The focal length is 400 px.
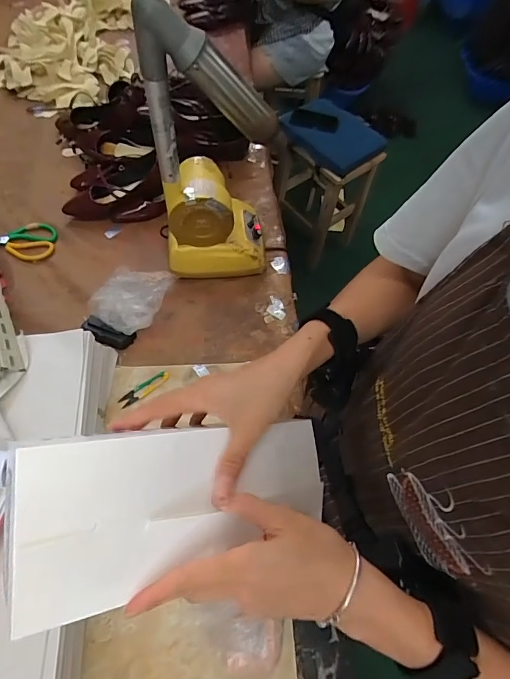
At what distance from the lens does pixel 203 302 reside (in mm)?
867

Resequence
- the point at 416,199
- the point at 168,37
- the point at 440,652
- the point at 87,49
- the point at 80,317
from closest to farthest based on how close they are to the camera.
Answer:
the point at 440,652, the point at 416,199, the point at 168,37, the point at 80,317, the point at 87,49

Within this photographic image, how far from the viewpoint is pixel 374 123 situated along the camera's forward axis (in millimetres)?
2194

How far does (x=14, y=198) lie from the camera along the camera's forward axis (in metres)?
1.00

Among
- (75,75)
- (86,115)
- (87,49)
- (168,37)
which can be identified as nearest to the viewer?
(168,37)

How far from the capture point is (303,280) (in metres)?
1.90

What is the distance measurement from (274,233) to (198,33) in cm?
48.4

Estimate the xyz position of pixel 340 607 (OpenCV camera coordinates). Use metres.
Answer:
(0.058, 0.182, 0.274)

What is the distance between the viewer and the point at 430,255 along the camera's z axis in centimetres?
37.6

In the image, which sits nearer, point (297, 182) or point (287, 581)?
point (287, 581)

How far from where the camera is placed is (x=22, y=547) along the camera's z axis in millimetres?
235

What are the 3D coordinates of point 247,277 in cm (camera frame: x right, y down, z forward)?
(-1.6, -14.1, 90.7)

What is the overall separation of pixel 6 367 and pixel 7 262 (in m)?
0.39

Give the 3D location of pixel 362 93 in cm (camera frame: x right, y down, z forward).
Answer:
(55.4, -126.7, 207.4)

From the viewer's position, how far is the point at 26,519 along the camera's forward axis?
0.783ft

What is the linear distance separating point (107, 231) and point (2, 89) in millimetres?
651

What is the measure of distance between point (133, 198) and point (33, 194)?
27.9 cm

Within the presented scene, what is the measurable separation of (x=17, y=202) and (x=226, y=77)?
683 mm

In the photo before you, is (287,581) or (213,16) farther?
(213,16)

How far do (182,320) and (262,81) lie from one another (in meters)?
1.13

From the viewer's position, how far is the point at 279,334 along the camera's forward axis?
2.741ft

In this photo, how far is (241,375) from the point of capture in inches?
13.39

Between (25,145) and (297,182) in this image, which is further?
(297,182)
